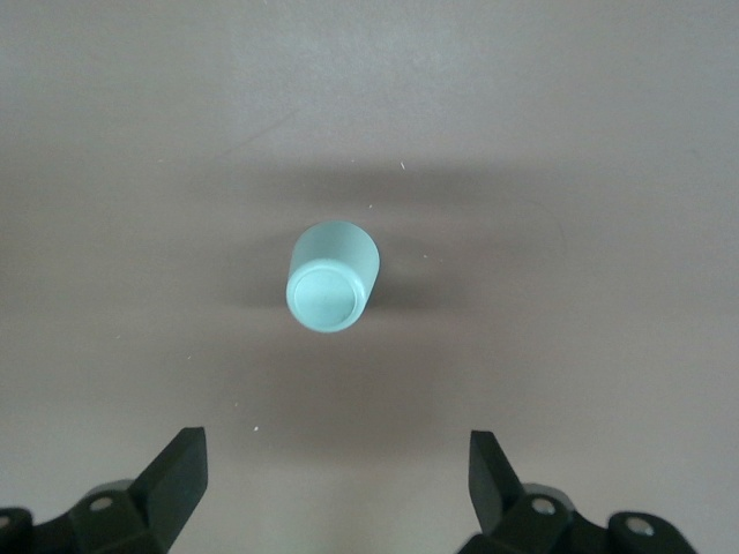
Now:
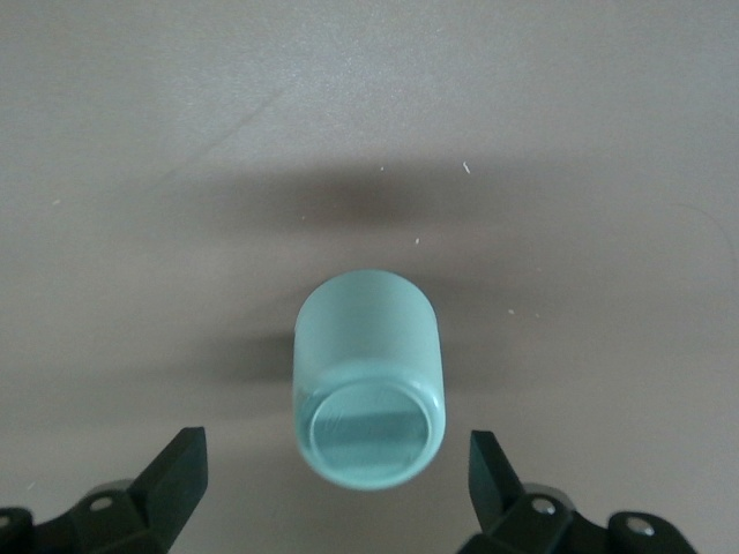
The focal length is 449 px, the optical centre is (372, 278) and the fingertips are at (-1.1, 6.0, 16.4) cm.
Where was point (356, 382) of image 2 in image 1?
[319, 270]
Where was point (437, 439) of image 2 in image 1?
[360, 307]
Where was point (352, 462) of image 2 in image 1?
[314, 314]
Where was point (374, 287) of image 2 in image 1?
[341, 230]
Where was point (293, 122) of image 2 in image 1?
[304, 129]
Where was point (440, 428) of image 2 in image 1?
[362, 302]
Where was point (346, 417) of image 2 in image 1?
[313, 289]
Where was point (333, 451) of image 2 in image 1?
[304, 307]
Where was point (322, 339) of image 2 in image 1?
[306, 252]
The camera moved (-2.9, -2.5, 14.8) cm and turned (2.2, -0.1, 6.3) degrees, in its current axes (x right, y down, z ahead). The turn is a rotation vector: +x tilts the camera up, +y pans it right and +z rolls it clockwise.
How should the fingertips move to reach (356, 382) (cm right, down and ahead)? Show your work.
Match in image 1: (319, 270)
Lens distortion: small
Without the rotation = (319, 270) rotated by (-2.2, 0.1, -6.3) degrees = (320, 293)
Disparity in y = 293 - 382 = -89 px
Pixels from centre = 293 - 278 = 15 px
Depth = (focal length * move down - pixels from centre * move ahead) / disparity = (449 * (-2.5) - 15 * 14.8) / (-89) = (-1122.5 - 222) / (-89) = -1344.5 / (-89) = 15.1 cm
Right of the camera = (x - centre x) * depth / focal length = (356 - 372) * 15.1 / 449 = -0.5 cm
Down from the camera = (y - centre y) * depth / focal length = (382 - 278) * 15.1 / 449 = 3.5 cm
Offset = (right, down, depth) - fingertips = (-0.5, 3.5, 15.1) - (-1.1, 6.0, 16.4) = (0.6, -2.5, -1.3) cm
Would the fingertips close on that exact spot? no
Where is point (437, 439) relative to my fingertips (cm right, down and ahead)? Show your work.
Match in image 1: (360, 307)
Lens distortion: small
Without the rotation = (360, 307) rotated by (-2.2, 0.1, -6.3) degrees = (365, 325)
Disparity in y = 325 - 439 = -114 px
Pixels from centre = 325 - 278 = 47 px
Depth = (focal length * move down - pixels from centre * move ahead) / disparity = (449 * (-2.5) - 47 * 14.8) / (-114) = (-1122.5 - 695.6) / (-114) = -1818.1 / (-114) = 15.9 cm
Right of the camera = (x - centre x) * depth / focal length = (437 - 372) * 15.9 / 449 = 2.3 cm
Down from the camera = (y - centre y) * depth / focal length = (439 - 278) * 15.9 / 449 = 5.7 cm
Offset = (right, down, depth) - fingertips = (2.3, 5.7, 15.9) - (-1.1, 6.0, 16.4) = (3.4, -0.3, -0.5) cm
Would the fingertips close on that exact spot? maybe
